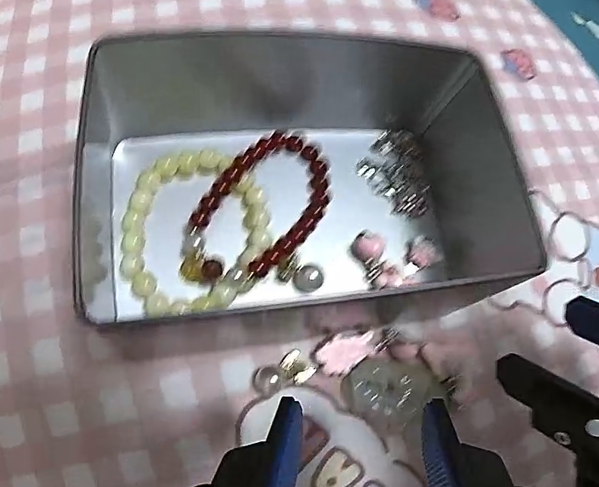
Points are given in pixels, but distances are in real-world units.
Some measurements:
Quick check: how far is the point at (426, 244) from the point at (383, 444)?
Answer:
9 cm.
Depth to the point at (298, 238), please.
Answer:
18 cm.
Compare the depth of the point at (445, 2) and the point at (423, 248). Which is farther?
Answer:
The point at (445, 2).
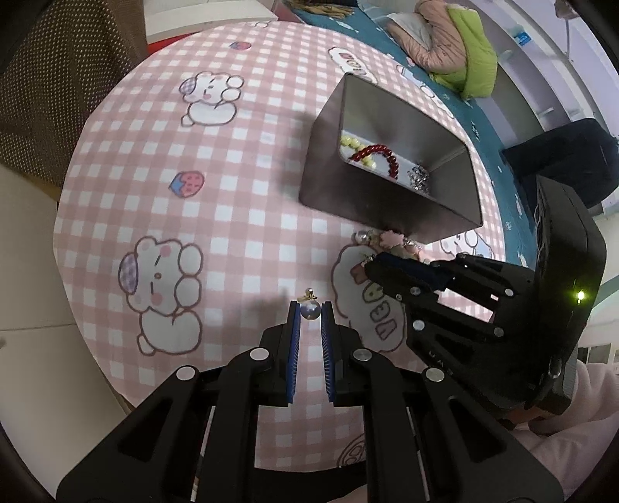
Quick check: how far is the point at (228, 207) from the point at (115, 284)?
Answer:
10 cm.
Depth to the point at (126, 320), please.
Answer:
12 cm.
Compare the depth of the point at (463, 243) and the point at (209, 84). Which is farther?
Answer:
The point at (463, 243).
